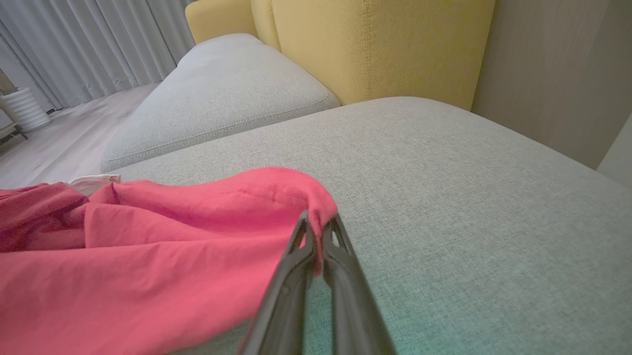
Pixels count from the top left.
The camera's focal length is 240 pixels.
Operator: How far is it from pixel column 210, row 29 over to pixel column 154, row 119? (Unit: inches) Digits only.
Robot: 87
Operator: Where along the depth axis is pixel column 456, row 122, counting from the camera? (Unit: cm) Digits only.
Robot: 30
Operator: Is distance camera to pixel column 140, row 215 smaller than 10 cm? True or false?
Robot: false
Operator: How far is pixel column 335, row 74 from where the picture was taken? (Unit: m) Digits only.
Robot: 0.60
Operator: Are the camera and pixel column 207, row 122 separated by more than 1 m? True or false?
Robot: false
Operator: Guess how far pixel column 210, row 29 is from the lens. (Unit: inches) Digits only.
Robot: 86
